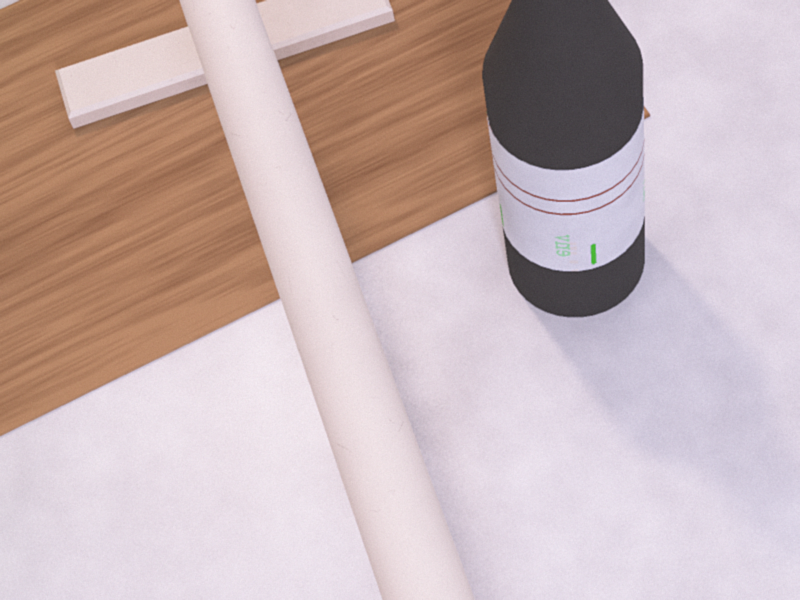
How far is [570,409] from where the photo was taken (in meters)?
0.771

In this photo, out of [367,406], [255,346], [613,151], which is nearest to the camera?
[367,406]

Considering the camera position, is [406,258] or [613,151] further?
[406,258]

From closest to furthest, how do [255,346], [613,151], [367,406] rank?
1. [367,406]
2. [613,151]
3. [255,346]

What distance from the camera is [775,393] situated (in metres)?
0.763

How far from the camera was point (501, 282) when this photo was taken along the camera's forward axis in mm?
805

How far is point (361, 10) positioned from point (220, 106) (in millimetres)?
327

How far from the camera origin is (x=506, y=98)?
2.209 feet

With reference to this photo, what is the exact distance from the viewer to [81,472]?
0.784 metres

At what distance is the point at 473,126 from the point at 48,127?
20.2 centimetres

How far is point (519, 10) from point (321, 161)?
219 millimetres

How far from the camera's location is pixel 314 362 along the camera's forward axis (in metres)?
0.505

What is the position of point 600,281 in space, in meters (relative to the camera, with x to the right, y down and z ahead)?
(0.083, -0.008, 0.768)

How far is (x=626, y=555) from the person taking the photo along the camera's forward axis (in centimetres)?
73.6

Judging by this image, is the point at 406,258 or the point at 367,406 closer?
the point at 367,406

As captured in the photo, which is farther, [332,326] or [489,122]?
[489,122]

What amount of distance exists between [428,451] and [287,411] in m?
0.064

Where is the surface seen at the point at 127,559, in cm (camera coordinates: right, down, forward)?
(-11.2, 10.7, 76.1)

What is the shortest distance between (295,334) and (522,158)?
8.06 inches

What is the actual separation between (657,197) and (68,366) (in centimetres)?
27.0

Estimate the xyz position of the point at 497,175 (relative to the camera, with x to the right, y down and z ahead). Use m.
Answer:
(0.039, -0.049, 0.732)

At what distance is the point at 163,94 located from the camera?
0.868 meters

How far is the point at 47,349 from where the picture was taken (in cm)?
81.3
